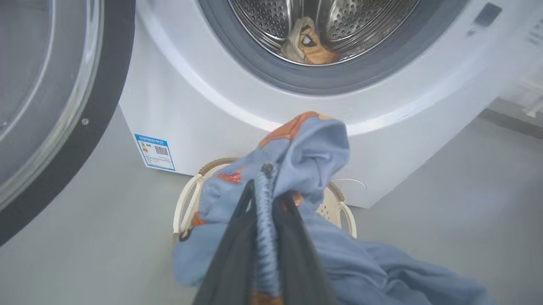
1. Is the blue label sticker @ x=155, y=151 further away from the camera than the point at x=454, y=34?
Yep
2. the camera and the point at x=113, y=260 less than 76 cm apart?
Yep
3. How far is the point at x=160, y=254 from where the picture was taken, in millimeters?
388 mm
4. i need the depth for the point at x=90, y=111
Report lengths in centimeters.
20.1 cm
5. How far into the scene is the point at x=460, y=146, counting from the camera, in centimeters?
85.2 cm
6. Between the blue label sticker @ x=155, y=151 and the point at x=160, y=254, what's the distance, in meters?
0.200 m
